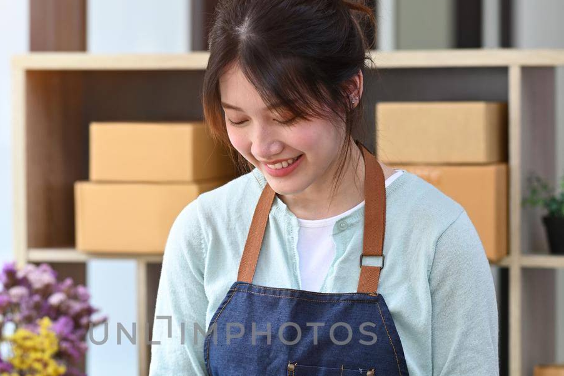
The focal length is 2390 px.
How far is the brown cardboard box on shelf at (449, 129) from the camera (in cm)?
562.9
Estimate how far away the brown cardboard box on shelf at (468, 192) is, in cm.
554.3
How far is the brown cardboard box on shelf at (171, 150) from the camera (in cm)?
578.9
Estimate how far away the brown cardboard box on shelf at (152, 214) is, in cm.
581.6
